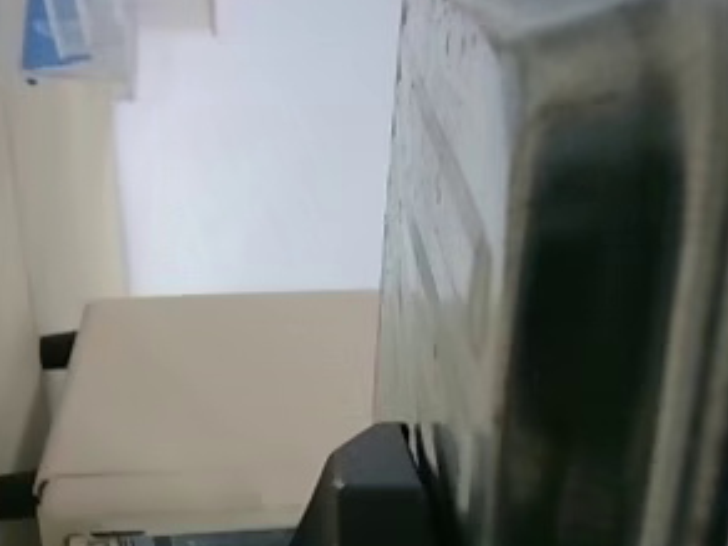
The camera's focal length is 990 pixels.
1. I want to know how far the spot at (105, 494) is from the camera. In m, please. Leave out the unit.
0.299
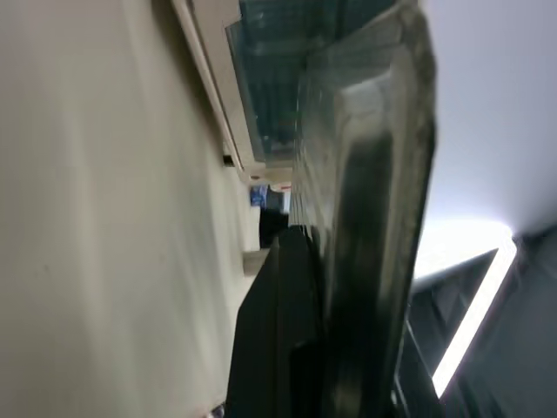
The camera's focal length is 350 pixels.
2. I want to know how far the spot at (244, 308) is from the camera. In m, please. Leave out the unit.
0.068
